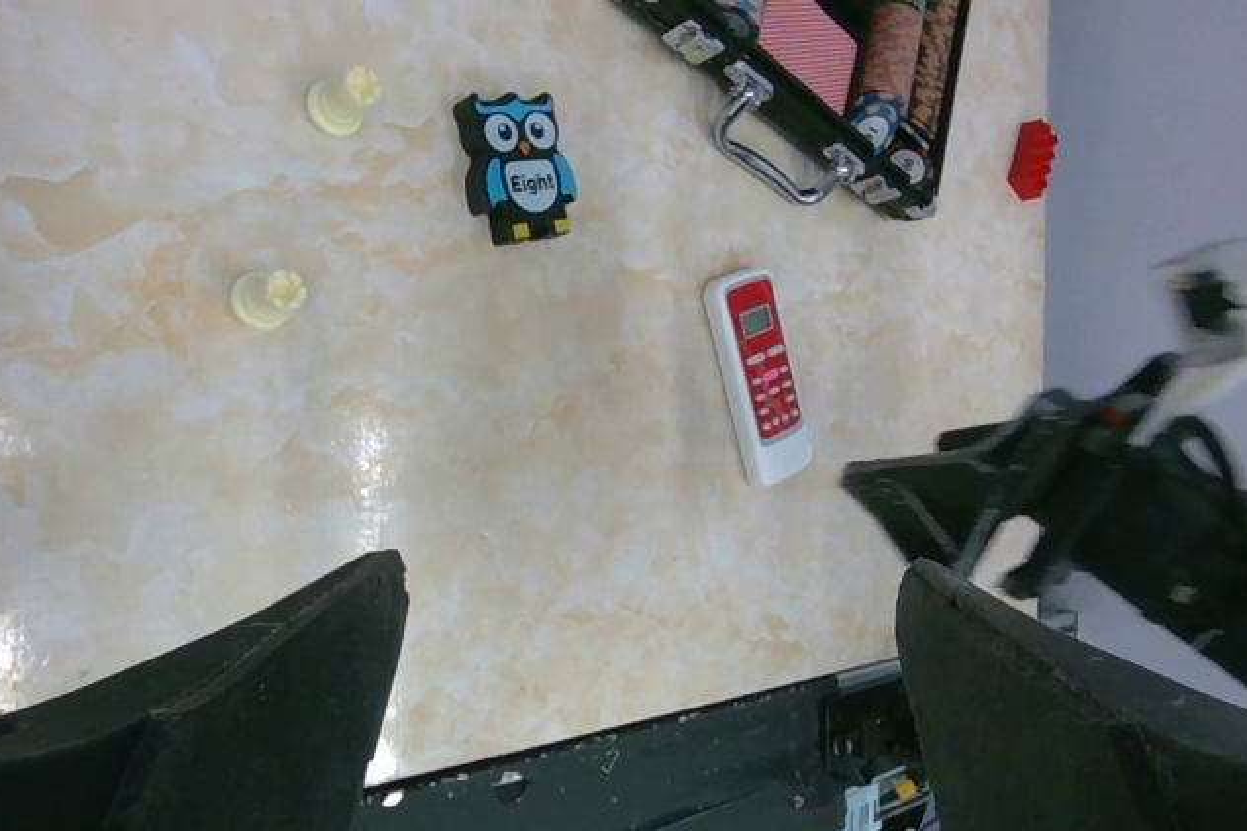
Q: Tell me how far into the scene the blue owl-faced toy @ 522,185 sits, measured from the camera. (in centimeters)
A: The depth is 41.3 centimeters.
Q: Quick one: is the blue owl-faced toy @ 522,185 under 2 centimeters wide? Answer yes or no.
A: No.
